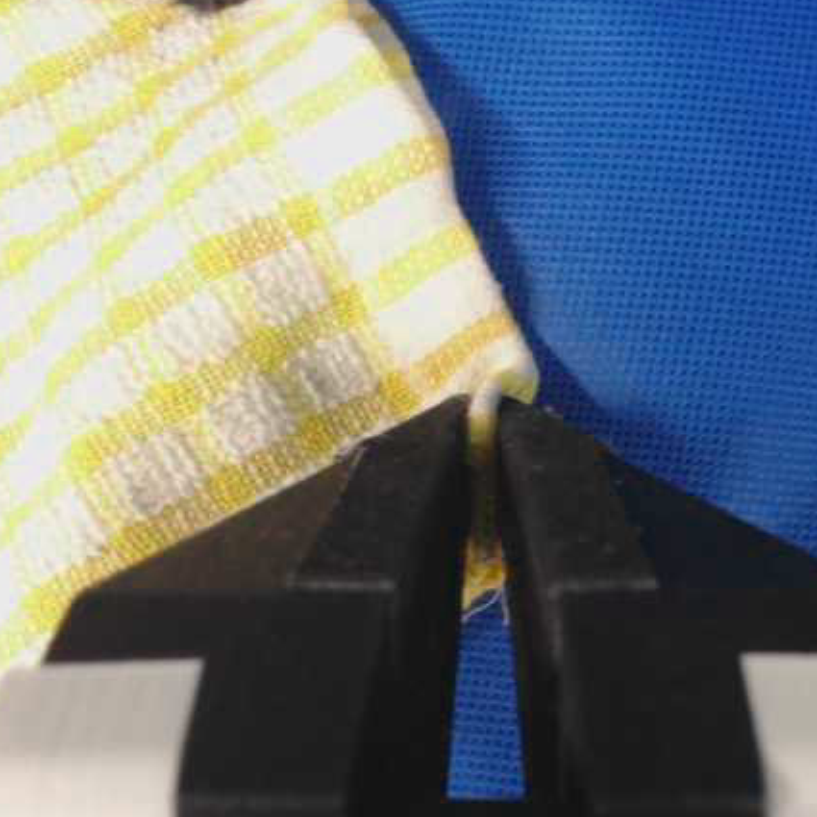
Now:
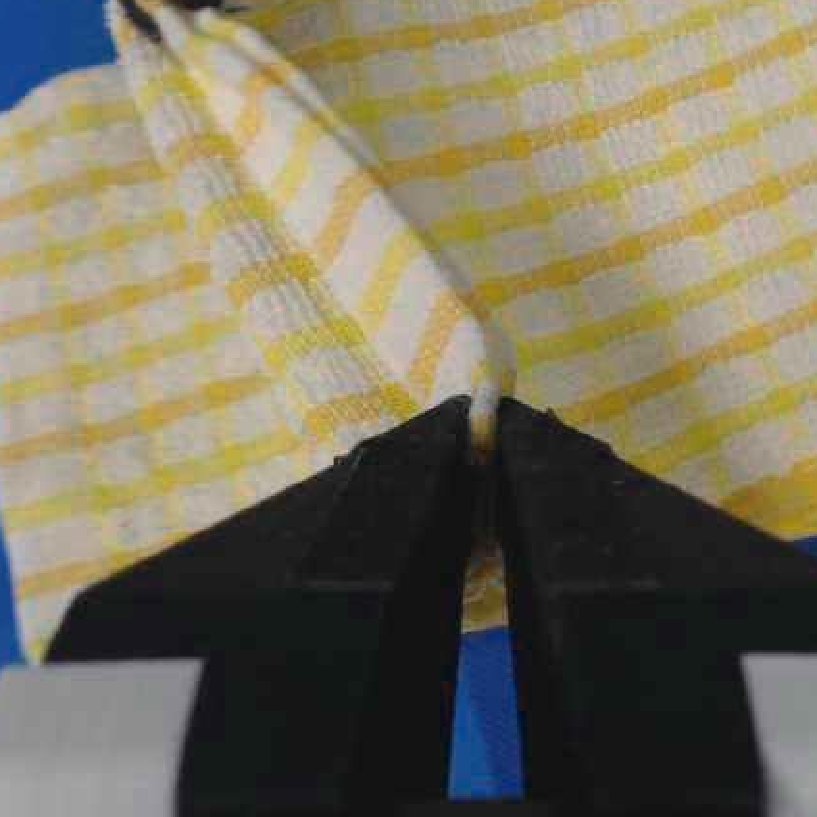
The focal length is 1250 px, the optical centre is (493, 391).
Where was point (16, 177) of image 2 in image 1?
out of view
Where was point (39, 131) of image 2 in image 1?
out of view
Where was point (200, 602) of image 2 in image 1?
on the gripper
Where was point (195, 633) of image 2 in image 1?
on the gripper
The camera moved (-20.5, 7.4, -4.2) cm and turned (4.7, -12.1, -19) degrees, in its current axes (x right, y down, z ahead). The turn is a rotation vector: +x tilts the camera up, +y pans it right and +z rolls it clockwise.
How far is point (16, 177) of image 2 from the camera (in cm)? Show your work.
In image 1: out of view, so can't triangulate
Depth ~ 25.2 cm
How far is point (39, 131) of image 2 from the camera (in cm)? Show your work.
In image 1: out of view, so can't triangulate
Depth ~ 25.4 cm
